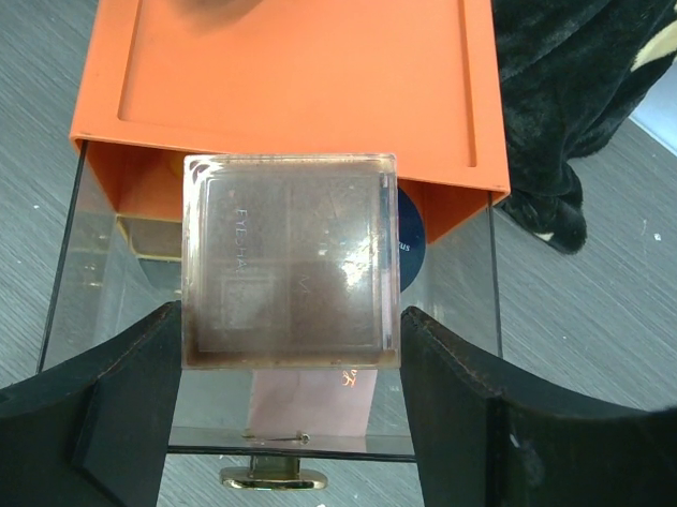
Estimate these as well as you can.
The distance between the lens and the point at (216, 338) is 13.9 centimetres.
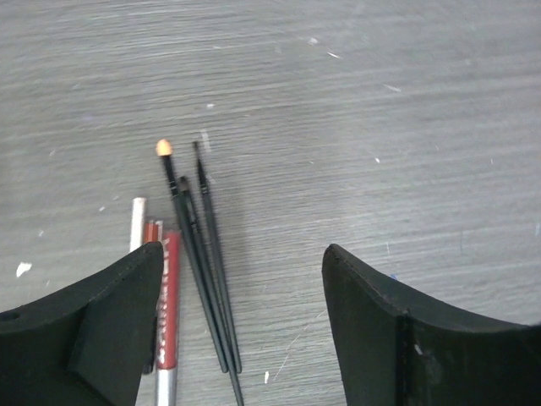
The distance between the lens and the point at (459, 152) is 27.4 centimetres.
